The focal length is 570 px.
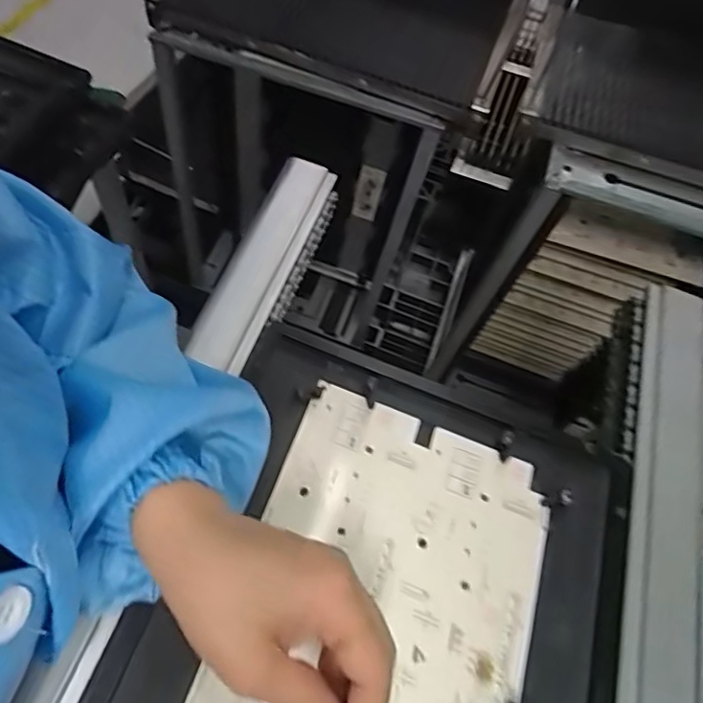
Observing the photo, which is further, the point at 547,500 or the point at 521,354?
the point at 521,354

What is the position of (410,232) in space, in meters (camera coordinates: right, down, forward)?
(0.132, -0.278, 1.300)

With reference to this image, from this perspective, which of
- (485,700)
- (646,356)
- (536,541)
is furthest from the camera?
(646,356)

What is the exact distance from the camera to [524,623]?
0.375m

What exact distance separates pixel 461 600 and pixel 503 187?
85.1cm

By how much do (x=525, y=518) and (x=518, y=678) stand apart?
0.089 meters

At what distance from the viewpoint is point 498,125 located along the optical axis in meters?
1.161

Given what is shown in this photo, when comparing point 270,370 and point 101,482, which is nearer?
point 101,482

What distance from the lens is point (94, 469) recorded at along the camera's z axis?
10.68 inches

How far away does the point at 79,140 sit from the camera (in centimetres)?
58.6

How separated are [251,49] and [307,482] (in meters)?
0.472

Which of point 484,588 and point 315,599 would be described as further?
point 484,588

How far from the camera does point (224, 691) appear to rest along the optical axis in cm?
34.0

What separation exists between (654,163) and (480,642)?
0.493 metres

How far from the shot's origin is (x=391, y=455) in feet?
1.340

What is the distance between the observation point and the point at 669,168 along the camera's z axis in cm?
59.6

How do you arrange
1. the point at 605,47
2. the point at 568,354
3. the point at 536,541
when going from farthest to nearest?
the point at 568,354 > the point at 605,47 > the point at 536,541

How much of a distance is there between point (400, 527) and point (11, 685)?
22.9 centimetres

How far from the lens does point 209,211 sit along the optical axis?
3.620ft

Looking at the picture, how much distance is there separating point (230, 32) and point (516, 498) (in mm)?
546

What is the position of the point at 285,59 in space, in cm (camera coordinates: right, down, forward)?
(-7.3, -32.3, 59.4)

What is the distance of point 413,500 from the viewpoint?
39.7 cm

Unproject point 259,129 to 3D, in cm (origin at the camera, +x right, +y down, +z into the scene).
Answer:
(-14.1, -33.9, 82.7)
